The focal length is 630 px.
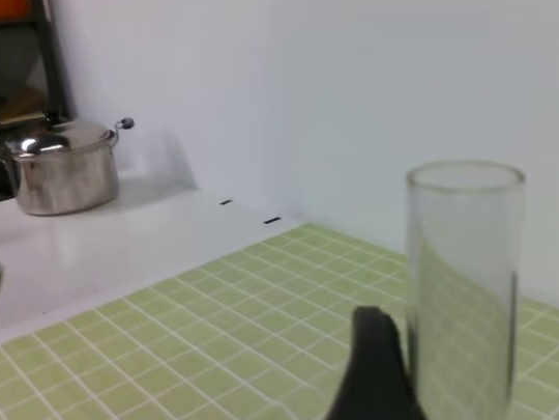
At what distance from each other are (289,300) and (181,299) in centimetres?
14.1

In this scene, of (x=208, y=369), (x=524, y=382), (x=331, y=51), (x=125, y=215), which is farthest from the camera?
(x=125, y=215)

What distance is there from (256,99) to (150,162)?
456mm

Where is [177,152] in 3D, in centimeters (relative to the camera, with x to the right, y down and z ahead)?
(-21.5, -12.0, 133.1)

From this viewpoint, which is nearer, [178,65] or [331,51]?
[331,51]

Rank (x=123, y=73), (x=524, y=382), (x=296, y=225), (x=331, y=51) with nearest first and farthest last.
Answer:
(x=524, y=382), (x=331, y=51), (x=296, y=225), (x=123, y=73)

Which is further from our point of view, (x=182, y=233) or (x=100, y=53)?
(x=100, y=53)

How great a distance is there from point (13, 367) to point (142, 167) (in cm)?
83.6

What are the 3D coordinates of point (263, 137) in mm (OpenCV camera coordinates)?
(-28, -124, 1081)

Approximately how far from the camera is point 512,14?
0.68m

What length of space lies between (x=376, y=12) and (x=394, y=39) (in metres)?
0.04

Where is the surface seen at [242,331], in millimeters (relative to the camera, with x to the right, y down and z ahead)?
(-42, 140, 722)

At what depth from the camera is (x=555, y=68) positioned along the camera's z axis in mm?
657

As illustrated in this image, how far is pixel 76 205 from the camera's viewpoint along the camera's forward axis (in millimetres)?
1226

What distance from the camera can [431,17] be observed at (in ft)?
2.48

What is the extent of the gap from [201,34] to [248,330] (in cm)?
62.6

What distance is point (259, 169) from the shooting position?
1.12m

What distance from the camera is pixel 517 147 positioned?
715 mm

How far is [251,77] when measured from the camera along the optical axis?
41.75 inches

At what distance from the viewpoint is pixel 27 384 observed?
2.146ft

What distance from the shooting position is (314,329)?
0.72m

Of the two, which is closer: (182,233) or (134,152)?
(182,233)

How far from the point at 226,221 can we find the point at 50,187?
364 millimetres
